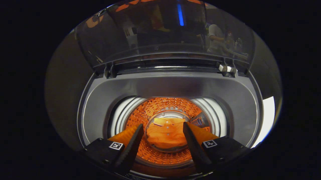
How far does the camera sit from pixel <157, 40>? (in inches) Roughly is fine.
I'd say 4 in.
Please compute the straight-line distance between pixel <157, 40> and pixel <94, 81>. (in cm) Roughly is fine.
Roughly 19 cm.
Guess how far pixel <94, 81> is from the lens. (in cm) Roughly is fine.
Close to 16 cm.
